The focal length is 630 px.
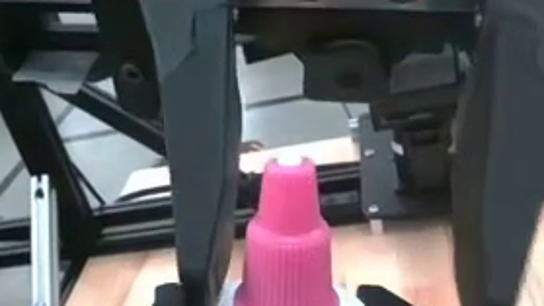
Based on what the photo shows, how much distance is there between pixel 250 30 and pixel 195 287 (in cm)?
7.9

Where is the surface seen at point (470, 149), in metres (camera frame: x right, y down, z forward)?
(0.033, 0.000, 0.110)

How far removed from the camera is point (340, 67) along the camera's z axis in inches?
6.29

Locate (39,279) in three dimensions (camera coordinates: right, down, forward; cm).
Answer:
(-23.0, 12.5, 60.0)

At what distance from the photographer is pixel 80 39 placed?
167mm

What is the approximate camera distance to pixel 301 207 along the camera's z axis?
85 millimetres

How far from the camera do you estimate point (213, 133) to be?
0.10m

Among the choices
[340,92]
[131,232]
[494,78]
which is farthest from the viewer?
[131,232]

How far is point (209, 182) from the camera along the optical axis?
0.10 m

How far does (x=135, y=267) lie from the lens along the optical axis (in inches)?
24.91

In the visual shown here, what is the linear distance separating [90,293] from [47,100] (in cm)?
19.5

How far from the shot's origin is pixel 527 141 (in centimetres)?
10.3

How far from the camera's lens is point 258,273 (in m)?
0.09

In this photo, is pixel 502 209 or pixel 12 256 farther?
pixel 12 256

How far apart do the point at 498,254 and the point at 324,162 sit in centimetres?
62.3

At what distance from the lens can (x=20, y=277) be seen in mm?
2187

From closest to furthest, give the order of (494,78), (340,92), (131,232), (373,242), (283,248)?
(283,248), (494,78), (340,92), (373,242), (131,232)

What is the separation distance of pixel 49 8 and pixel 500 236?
115mm

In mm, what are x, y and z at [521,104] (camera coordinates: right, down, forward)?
(39, -8, 105)

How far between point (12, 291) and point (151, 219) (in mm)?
1689

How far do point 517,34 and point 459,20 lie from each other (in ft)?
0.12

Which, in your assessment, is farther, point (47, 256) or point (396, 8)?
point (47, 256)

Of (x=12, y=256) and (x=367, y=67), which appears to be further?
(x=12, y=256)
